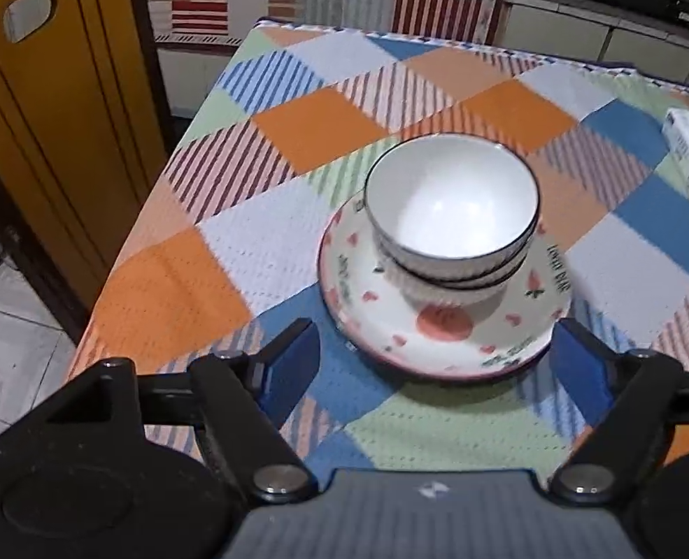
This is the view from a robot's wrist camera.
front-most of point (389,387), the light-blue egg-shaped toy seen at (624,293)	No light-blue egg-shaped toy in this image.
camera depth of the strawberry-patterned plate seen at (445,326)	39.5 cm.
point (427,96) z distance from camera	63.7 cm.
nearest pick (the white black-rimmed stacked bowls, point (67,117))	The white black-rimmed stacked bowls.
which farther point (24,386) vs the tabletop seen at (634,221)	Point (24,386).
